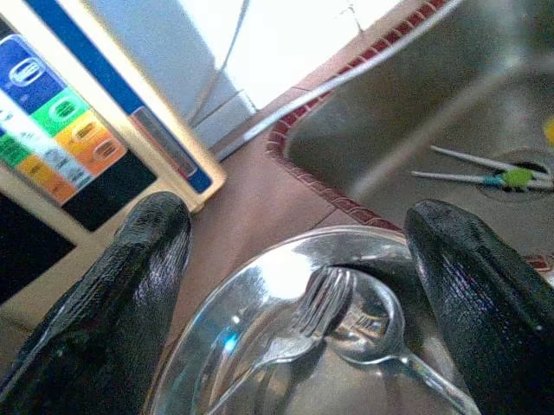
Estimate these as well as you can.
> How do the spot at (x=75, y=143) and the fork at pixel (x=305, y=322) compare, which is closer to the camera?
I'd say the fork at pixel (x=305, y=322).
